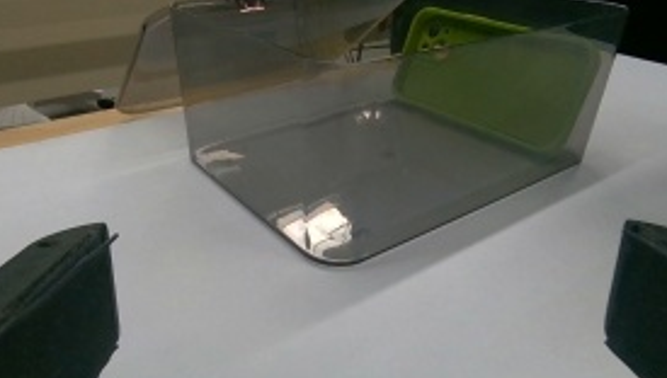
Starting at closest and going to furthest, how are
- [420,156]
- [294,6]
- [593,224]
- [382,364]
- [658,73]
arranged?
1. [382,364]
2. [420,156]
3. [593,224]
4. [294,6]
5. [658,73]

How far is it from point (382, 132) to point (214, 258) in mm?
100

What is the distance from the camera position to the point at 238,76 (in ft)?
0.827

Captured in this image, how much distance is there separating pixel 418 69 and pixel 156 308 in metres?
0.150

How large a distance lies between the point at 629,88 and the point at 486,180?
30.4 centimetres

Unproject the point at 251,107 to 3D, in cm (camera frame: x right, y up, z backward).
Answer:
(-4.0, 3.9, -25.1)

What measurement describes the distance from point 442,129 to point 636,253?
16.9cm

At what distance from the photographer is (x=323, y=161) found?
22.0 centimetres

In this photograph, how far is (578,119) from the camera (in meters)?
0.329

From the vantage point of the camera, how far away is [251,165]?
0.269 metres

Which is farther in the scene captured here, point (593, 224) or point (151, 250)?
point (593, 224)

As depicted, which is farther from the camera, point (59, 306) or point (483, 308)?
point (483, 308)

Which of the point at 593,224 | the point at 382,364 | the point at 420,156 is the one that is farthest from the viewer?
the point at 593,224

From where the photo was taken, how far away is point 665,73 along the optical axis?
55.3 cm

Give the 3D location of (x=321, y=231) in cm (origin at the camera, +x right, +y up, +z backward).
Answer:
(-0.6, -2.0, -24.1)

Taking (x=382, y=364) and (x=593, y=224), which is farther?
(x=593, y=224)

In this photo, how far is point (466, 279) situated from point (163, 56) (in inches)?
10.09

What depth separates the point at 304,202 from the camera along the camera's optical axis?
0.237 meters

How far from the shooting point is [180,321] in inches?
8.39

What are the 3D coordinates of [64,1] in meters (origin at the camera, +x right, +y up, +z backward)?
(-0.637, 0.444, -1.223)

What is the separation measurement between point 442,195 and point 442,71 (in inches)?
2.64

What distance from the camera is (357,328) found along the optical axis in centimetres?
21.4

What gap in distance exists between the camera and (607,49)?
1.033 feet
